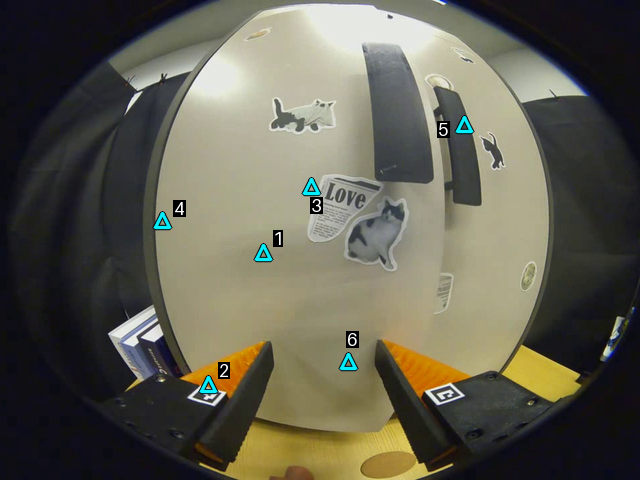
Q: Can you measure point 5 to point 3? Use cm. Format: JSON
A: {"value_cm": 14.7}
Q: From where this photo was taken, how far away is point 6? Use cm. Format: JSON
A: {"value_cm": 14.9}
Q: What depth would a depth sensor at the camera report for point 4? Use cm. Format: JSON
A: {"value_cm": 14.4}
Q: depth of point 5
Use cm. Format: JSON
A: {"value_cm": 12.3}
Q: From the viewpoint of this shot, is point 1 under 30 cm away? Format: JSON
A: {"value": true}
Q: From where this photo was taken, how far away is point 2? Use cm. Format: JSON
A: {"value_cm": 7.2}
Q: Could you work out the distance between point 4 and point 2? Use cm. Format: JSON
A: {"value_cm": 14.6}
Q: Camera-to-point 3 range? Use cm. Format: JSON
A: {"value_cm": 14.1}
